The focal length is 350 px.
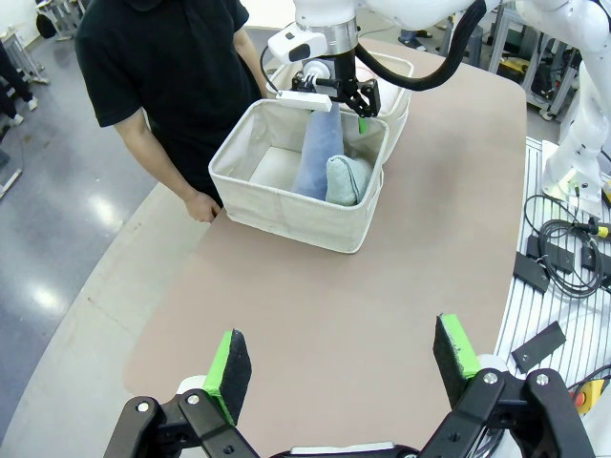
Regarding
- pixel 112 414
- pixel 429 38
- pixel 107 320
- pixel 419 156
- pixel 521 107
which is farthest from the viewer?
pixel 429 38

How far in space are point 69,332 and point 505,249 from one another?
1.916 meters

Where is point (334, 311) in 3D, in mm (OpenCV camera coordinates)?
(53, 136, 584)

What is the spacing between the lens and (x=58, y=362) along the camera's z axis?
1.394 metres

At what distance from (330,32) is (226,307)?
47.9cm

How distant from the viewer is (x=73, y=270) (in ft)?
5.492

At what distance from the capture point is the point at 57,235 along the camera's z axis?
1.813 meters

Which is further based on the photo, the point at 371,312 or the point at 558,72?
the point at 558,72

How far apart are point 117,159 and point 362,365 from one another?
218.3cm

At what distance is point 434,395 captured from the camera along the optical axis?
49.4 centimetres

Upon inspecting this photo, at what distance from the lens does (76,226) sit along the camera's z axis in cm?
183.1

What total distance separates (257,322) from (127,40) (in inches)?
23.23

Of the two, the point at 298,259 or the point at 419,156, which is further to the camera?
the point at 419,156

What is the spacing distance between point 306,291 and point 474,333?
1.017 ft

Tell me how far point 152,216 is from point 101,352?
793 mm

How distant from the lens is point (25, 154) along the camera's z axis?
230.1 centimetres

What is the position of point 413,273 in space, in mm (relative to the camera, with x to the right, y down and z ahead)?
(201, 75, 606)

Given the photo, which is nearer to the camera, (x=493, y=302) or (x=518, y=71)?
(x=493, y=302)

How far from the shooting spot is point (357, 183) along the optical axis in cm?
55.5

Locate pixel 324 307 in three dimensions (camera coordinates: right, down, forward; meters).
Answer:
(0.036, 0.130, 0.589)

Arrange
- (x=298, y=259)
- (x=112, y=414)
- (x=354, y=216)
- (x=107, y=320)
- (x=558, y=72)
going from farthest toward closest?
(x=558, y=72) → (x=107, y=320) → (x=112, y=414) → (x=298, y=259) → (x=354, y=216)

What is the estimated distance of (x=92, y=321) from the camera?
1.508 meters

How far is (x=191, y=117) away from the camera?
0.742m
